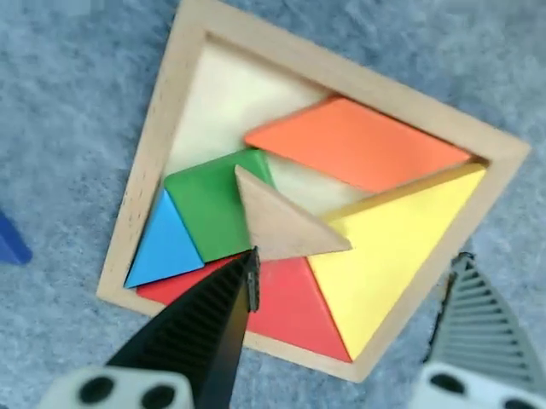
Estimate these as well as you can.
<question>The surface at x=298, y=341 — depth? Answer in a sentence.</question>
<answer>The distance from the camera to the surface at x=298, y=341 comes out to 16.2 centimetres.</answer>
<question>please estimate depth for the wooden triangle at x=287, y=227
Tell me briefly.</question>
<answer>The depth of the wooden triangle at x=287, y=227 is 12.6 centimetres.</answer>
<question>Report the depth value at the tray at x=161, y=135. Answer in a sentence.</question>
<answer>The camera is separated from the tray at x=161, y=135 by 12.7 centimetres.</answer>
